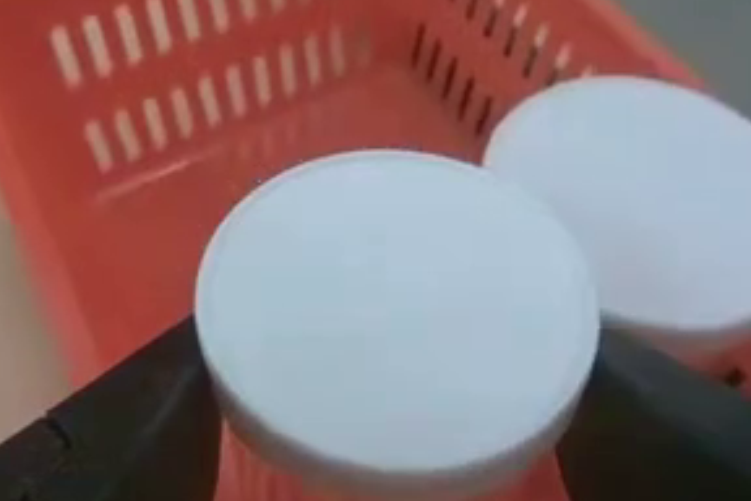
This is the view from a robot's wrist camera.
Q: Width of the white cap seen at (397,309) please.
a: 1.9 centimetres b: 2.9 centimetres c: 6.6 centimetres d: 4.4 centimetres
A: d
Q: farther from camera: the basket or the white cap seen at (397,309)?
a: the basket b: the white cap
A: a
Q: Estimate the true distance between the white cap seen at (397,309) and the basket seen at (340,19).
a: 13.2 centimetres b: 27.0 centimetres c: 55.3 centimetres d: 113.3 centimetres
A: a
